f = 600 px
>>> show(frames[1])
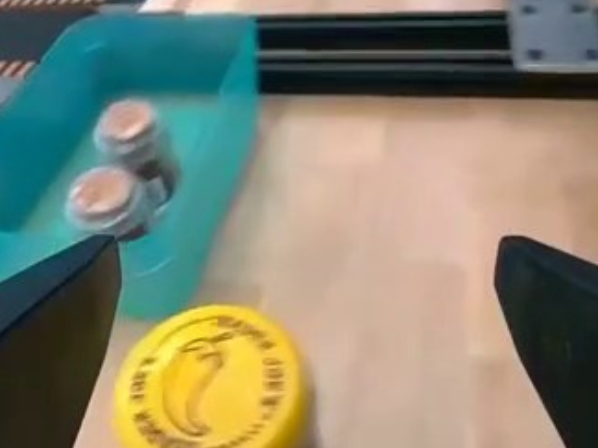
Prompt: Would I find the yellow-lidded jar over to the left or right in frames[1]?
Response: left

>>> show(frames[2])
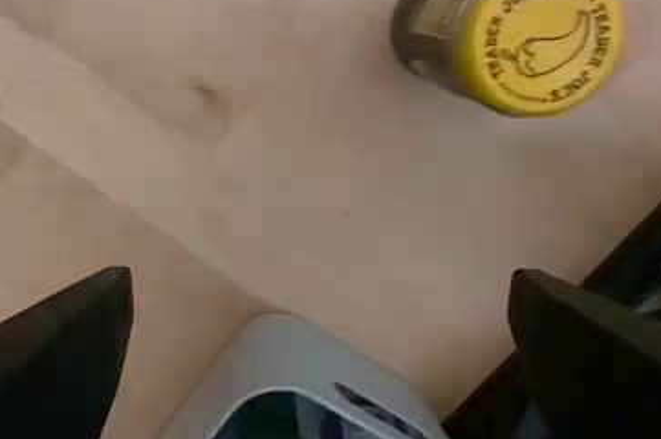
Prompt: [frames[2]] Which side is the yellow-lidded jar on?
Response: right

